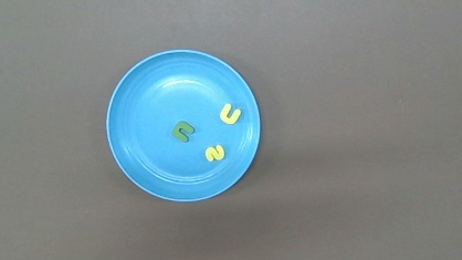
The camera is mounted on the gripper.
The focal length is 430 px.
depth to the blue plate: 57.3 centimeters.
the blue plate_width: 19.7 centimeters.
